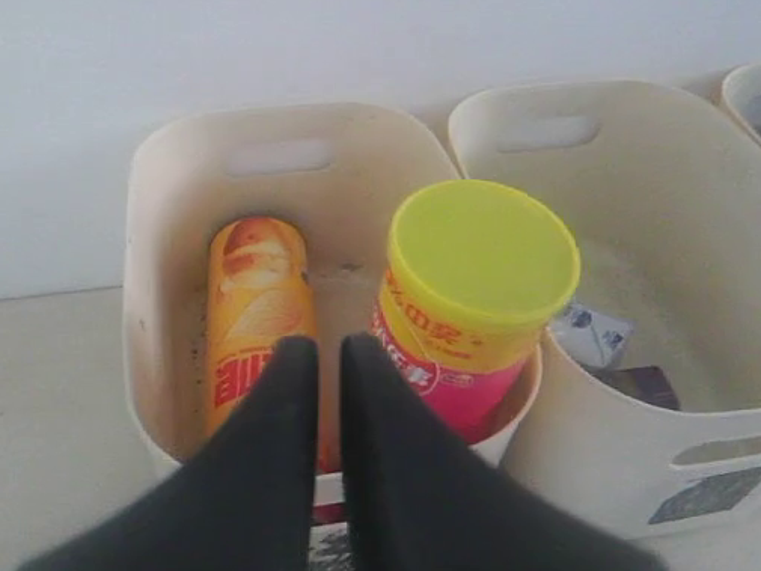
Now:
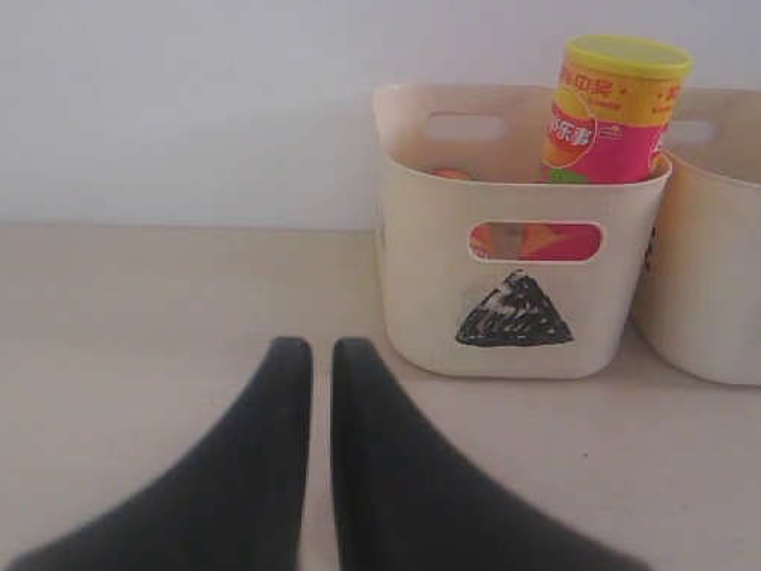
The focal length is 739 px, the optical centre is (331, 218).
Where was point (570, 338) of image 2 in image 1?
hidden
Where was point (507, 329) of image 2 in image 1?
[328, 568]
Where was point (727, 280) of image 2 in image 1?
[603, 470]
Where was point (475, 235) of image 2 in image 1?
hidden
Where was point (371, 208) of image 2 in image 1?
hidden
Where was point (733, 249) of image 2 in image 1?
[613, 448]
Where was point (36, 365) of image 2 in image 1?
out of view
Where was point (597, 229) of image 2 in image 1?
hidden
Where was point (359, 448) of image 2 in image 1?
on the gripper
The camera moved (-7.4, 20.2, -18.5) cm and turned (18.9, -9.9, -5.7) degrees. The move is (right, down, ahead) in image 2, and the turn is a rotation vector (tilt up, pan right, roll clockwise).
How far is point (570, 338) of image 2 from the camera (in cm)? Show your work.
In image 1: hidden, so can't triangulate
Depth ≈ 46.4 cm
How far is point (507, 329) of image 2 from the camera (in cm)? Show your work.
In image 1: (328, 568)
Lens distortion: small
Without the rotation = (328, 568) rotated by (-18.9, 9.9, 5.7) degrees = (415, 949)
Parallax in y = 949 - 329 = 620 px
Pixels from centre = 949 - 218 = 731 px
Depth = (focal length · move down - pixels from centre · move ahead) / parallax = (739 · 20.2 - 731 · (-18.5)) / 620 = (14927.8 - (-13523.5)) / 620 = 28451.3 / 620 = 45.9 cm
